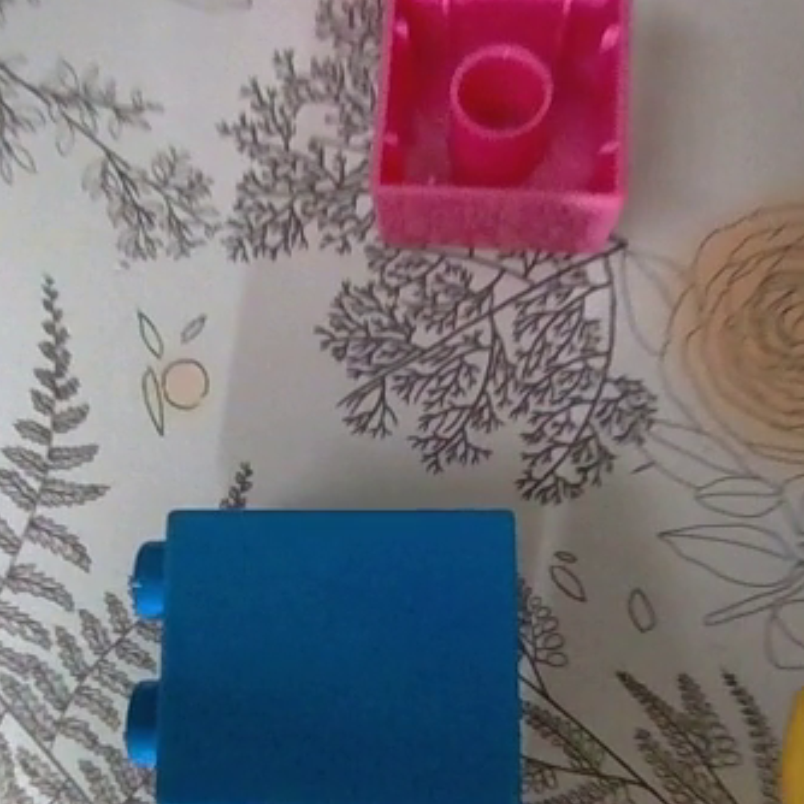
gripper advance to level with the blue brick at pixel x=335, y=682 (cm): 0.6
